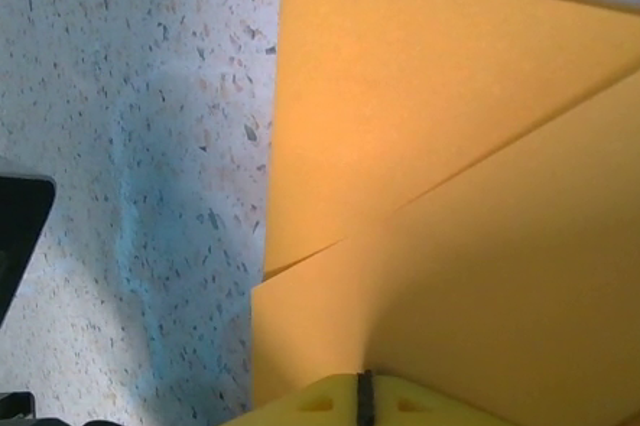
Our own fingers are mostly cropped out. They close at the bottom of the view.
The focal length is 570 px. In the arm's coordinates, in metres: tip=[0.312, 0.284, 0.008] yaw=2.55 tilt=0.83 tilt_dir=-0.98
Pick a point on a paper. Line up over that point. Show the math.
Paper: at (568, 280)
Going straight down, the gripper lands at: (374, 403)
Offset right in the picture: about 0.032 m
Offset up in the picture: about 0.029 m
Picture right, in the arm's axes = (cos(yaw), sin(yaw)) = (cos(2.55), sin(2.55)) = (-0.830, 0.558)
Picture up, in the arm's axes = (-sin(yaw), cos(yaw)) = (-0.558, -0.830)
Move = offset right * picture right + offset up * picture up = 0.032 * (-0.830, 0.558) + 0.029 * (-0.558, -0.830) = (-0.043, -0.006) m
New position = tip + move = (0.312, 0.284) + (-0.043, -0.006) = (0.269, 0.278) m
Length of the move = sqrt((-0.043)^2 + (-0.006)^2) = 0.043 m
Lined up to begin with (within 0.02 m)? 0.043 >= 0.02, so no
